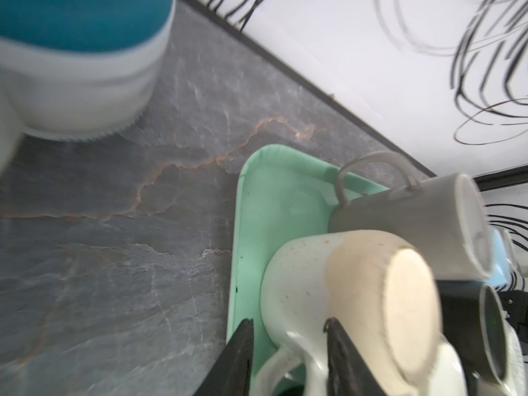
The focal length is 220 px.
> what in-plane offset gets the end effector aligned with the cream mug @ (x=353, y=291) in the wrist cam view
No need to be exact. Use a full sentence.
In the wrist camera view, aligning the jaws with the cream mug @ (x=353, y=291) takes a move of 3 cm right and 0 cm up.
> How far forward along the tool axis does the cream mug @ (x=353, y=291) sit relative to the gripper's fingertips? No need to be exact. Use a full sentence.
The forward offset of the cream mug @ (x=353, y=291) from the gripper's fingertips along the approach axis is 2 cm.
